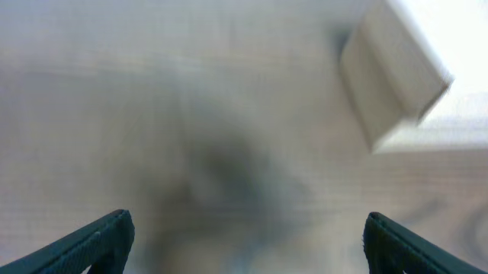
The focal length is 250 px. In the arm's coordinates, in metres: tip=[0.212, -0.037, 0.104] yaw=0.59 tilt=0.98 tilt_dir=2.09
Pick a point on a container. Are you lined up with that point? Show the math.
Container: at (393, 76)
Spot straight below the gripper: (229, 251)
Gap right in the image: about 0.138 m
Gap up in the image: about 0.140 m
Image right, in the arm's axes = (cos(yaw), sin(yaw)) = (cos(0.59), sin(0.59)) = (0.831, 0.556)
Image up, in the arm's axes = (-sin(yaw), cos(yaw)) = (-0.556, 0.831)
Move = gap right * image right + gap up * image up = 0.138 * (0.831, 0.556) + 0.140 * (-0.556, 0.831) = (0.037, 0.193) m
New position = tip + move = (0.212, -0.037) + (0.037, 0.193) = (0.249, 0.156) m
Length of the move = sqrt(0.037^2 + 0.193^2) = 0.197 m
Lined up (within 0.02 m)? 0.197 >= 0.02, so no
